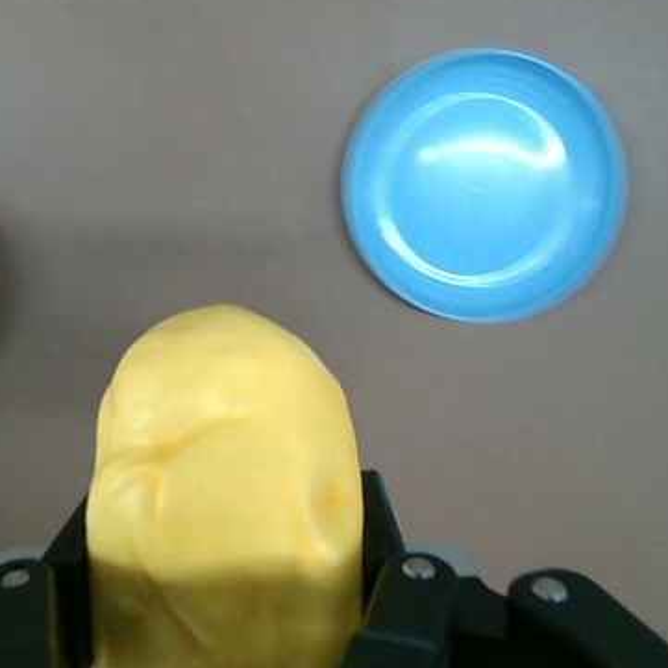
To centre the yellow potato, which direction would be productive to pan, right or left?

Left

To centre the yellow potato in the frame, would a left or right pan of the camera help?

Left

